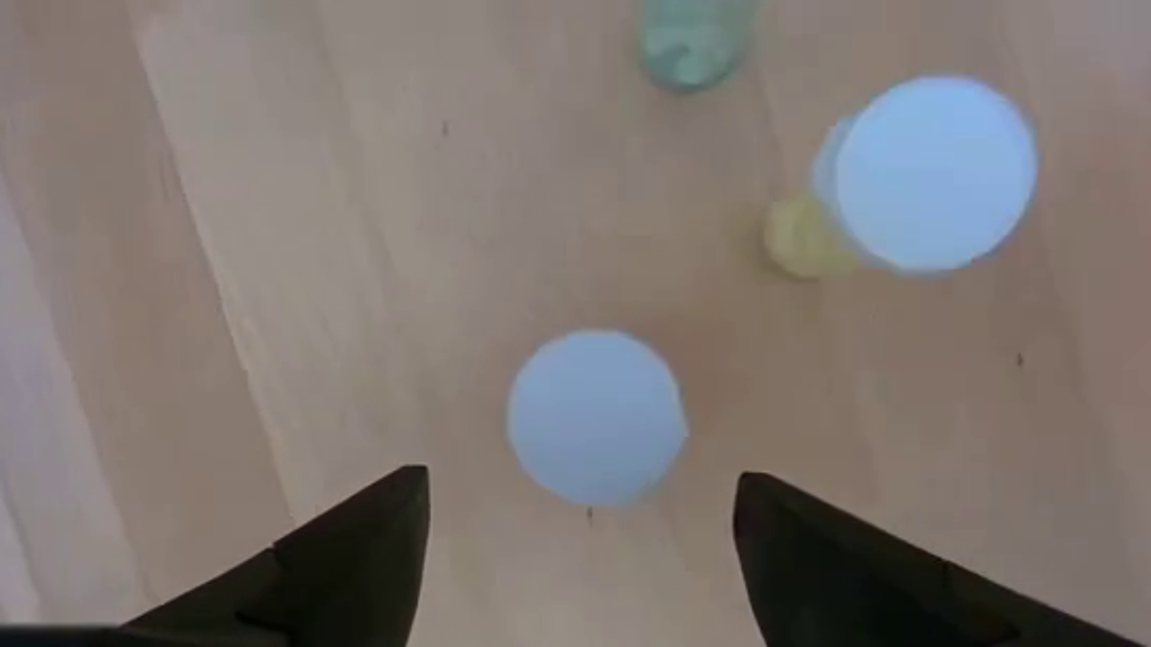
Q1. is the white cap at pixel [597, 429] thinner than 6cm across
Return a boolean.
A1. True

